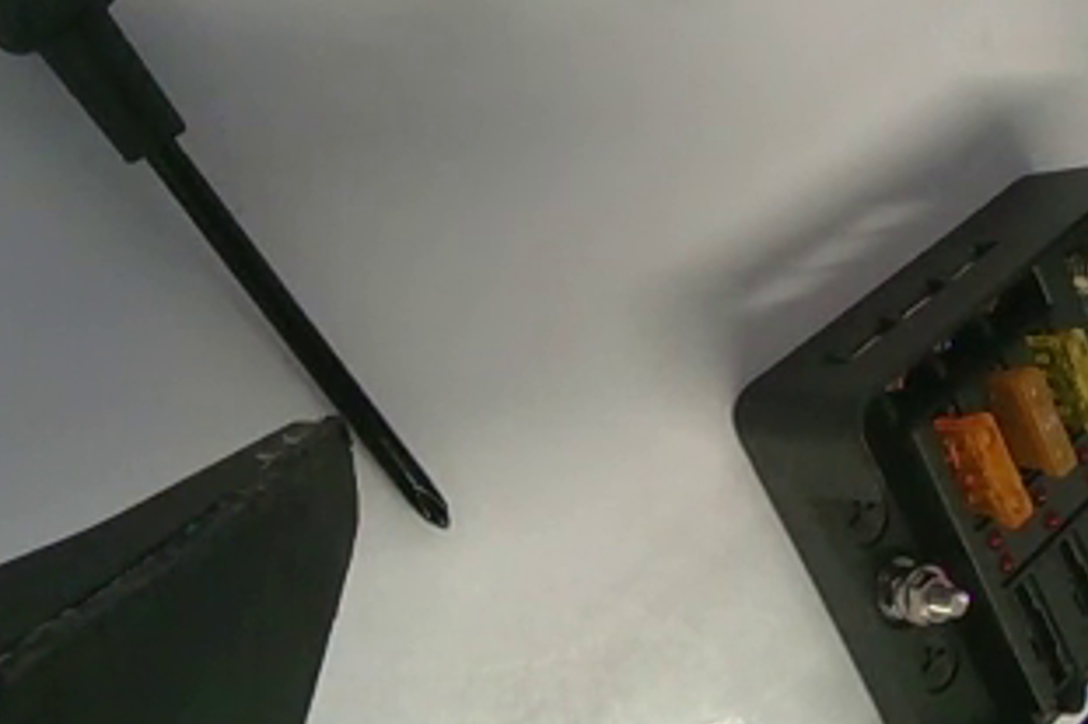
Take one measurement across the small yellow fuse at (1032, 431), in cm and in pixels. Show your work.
Real size ≈ 1.9 cm
Edges: (1009, 368), (1049, 476)
Size in the image = sqrt((1049 - 1009)^2 + (476 - 368)^2) = 115 px
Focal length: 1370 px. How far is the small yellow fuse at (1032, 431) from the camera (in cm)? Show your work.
Depth = focal length * real size / size in the image = 1370 * 1.9 / 115 = 22.6 cm
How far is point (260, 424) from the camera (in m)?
0.18
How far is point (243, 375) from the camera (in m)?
0.18
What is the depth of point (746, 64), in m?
0.23
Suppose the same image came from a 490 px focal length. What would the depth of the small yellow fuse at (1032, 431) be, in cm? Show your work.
Depth = focal length * real size / size in the image = 490 * 1.9 / 115 = 8.1 cm
